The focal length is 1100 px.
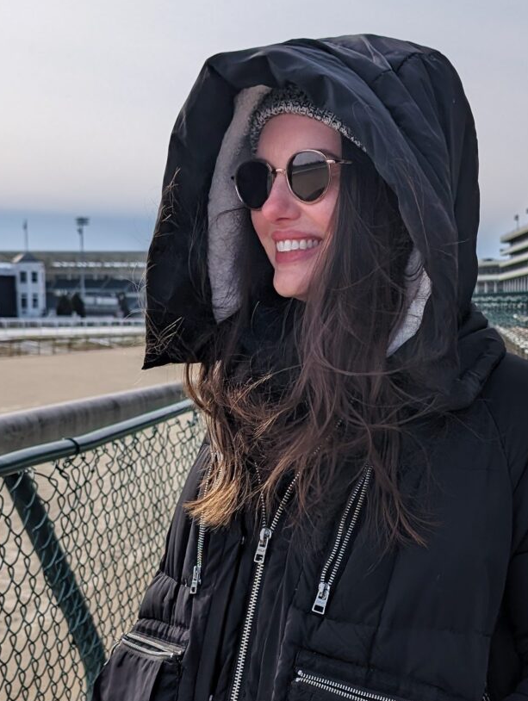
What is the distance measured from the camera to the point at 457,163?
62.7 inches

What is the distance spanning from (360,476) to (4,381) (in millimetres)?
23326

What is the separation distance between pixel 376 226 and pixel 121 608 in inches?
130

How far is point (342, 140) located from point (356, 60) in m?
0.11

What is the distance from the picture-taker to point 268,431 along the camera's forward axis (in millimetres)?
1542

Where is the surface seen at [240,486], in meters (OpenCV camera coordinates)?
(-0.03, 0.20, 1.59)

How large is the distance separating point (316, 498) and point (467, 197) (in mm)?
502

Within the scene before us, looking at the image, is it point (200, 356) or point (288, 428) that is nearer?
point (288, 428)

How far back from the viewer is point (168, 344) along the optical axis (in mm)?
1950

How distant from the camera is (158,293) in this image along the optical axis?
189 centimetres

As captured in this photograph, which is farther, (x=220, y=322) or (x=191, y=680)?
(x=220, y=322)

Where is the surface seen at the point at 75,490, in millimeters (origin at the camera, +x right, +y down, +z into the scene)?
(-676, 509, 3971)

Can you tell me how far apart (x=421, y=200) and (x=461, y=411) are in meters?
0.28

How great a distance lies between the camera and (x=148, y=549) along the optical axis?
5.94 metres

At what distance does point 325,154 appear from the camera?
1584 mm

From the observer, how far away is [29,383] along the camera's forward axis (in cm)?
2330

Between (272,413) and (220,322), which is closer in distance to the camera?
(272,413)

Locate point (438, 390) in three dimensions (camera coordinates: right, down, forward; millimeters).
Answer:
(230, 53, 1429)

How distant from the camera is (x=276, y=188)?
64.8 inches

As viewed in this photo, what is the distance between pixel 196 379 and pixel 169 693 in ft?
1.87

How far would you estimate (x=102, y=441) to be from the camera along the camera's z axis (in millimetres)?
3220
